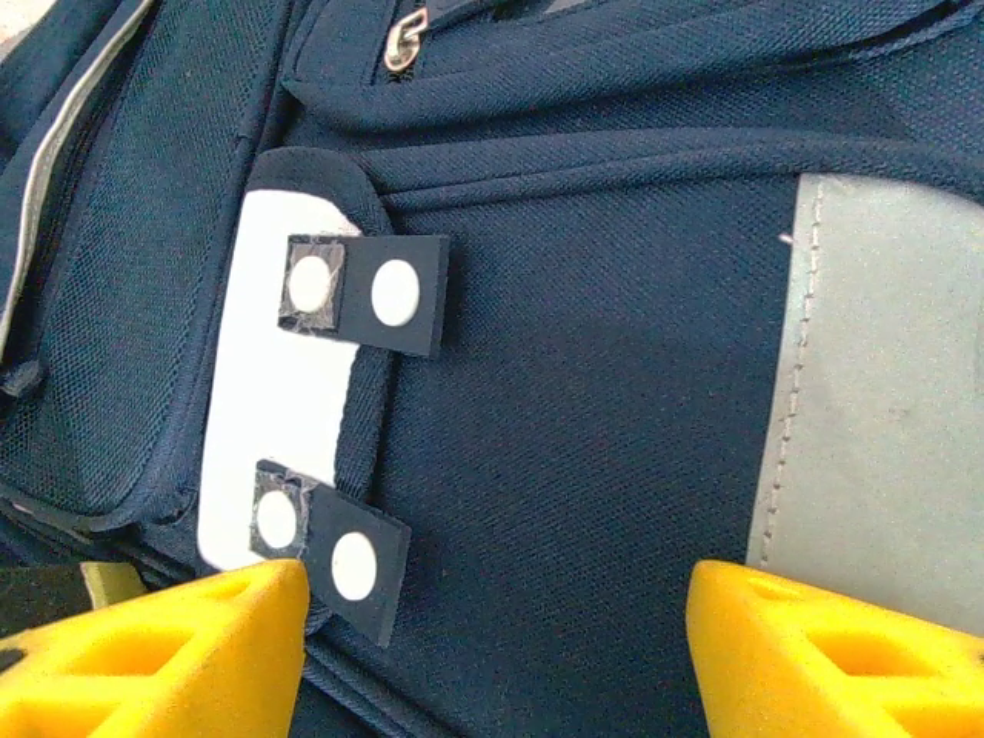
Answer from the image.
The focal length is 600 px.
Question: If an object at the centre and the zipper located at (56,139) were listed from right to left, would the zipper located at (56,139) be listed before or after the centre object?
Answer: After

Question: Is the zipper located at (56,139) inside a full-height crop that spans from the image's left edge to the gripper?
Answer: Yes

